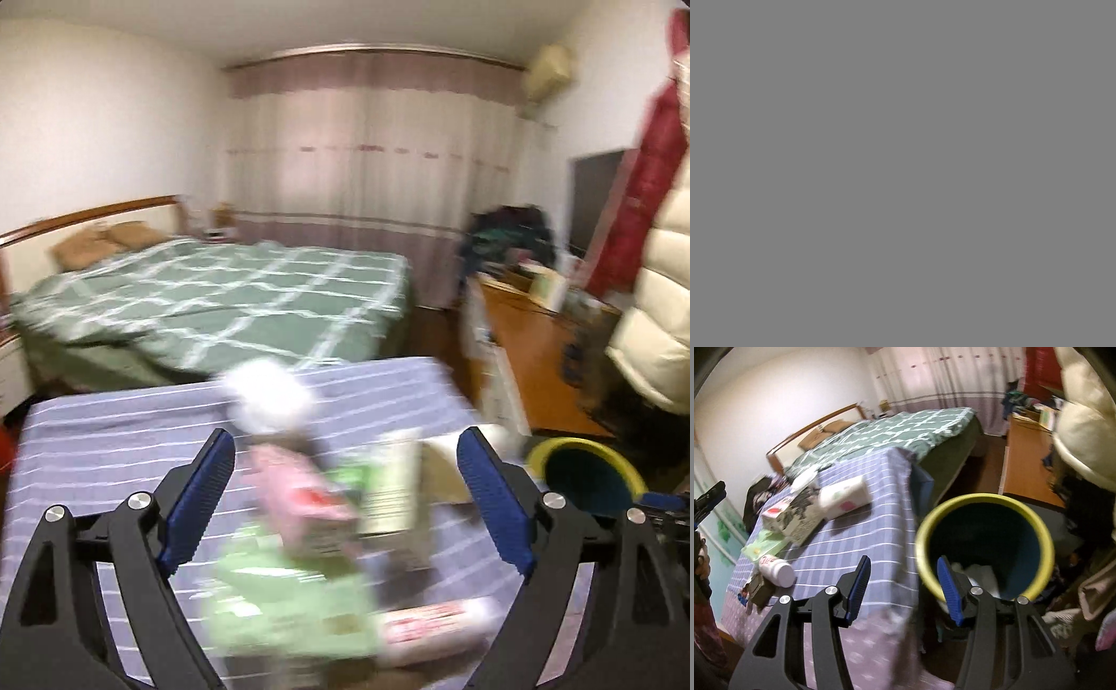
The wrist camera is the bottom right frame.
distance camera the point at (808, 540)
0.278 meters.
From the camera, how far is the counter near (865, 537)?
0.242 meters.
What depth does the camera see the point at (832, 393) at?
2.063 meters.
Could you figure out which of the point at (1032, 554) and the point at (1011, 421) is farther away?
The point at (1011, 421).
For this image, is the camera closer to the point at (970, 517) or not, when compared with the point at (926, 416)?
Yes.
Estimate how far from the lens the point at (882, 561) is.
0.201 meters.
